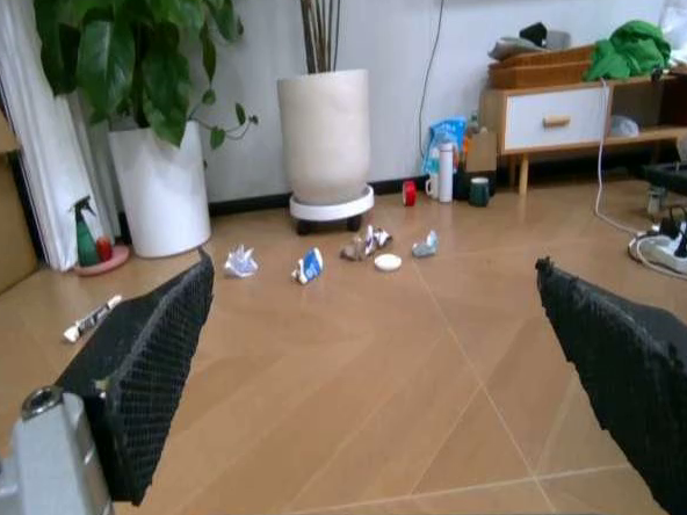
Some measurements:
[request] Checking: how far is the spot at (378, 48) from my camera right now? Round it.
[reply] 2.0 m
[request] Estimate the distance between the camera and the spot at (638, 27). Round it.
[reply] 1.7 m
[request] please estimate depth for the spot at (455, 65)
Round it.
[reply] 2.0 m
